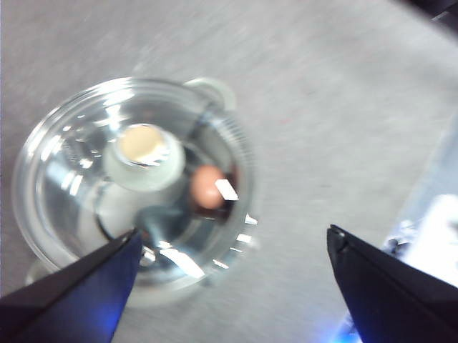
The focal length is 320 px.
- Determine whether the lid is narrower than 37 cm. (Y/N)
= Y
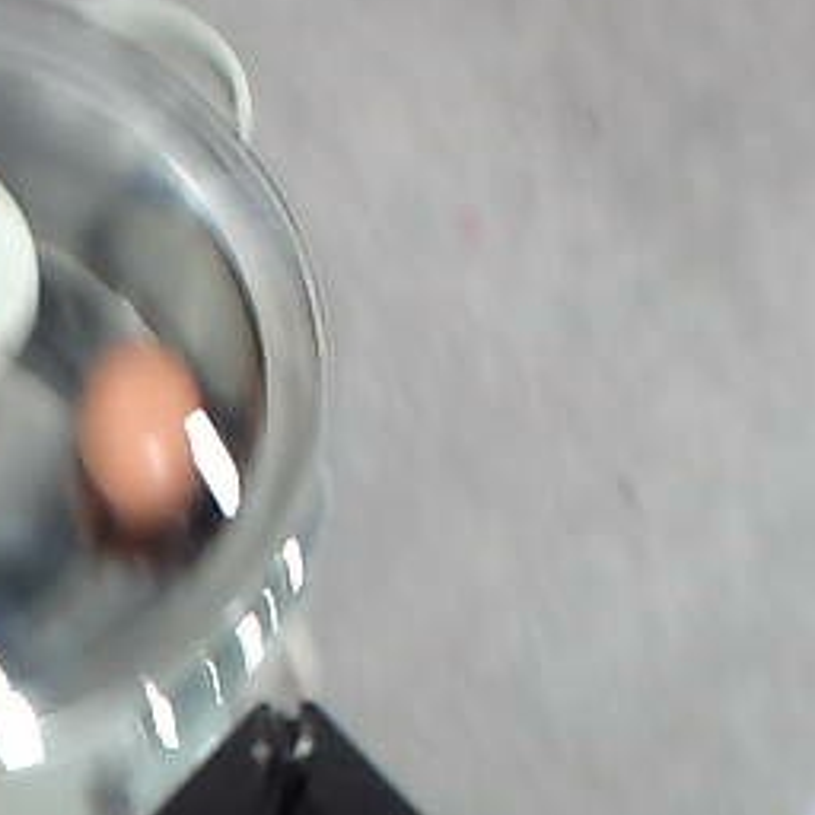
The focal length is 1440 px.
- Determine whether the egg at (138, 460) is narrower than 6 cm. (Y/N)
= Y
